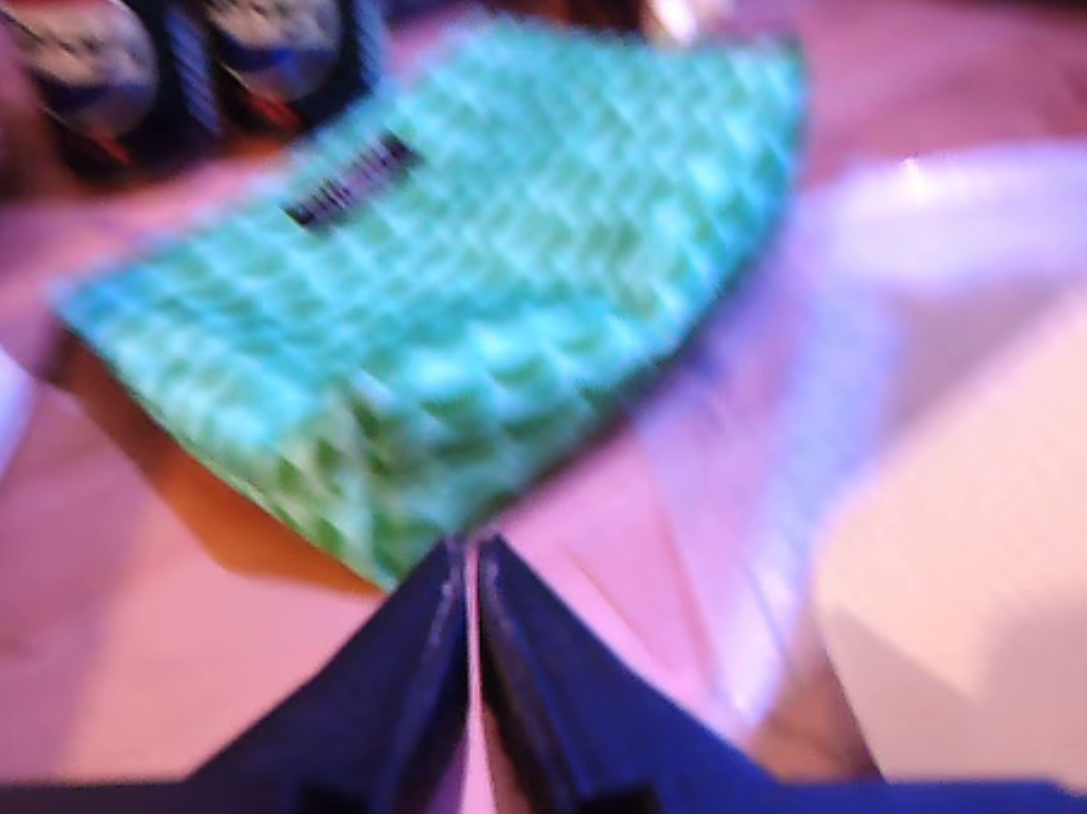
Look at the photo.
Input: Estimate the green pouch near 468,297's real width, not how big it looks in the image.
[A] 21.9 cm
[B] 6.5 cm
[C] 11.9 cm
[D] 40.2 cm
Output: [A]
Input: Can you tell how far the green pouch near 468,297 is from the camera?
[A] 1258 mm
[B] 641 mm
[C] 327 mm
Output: [C]
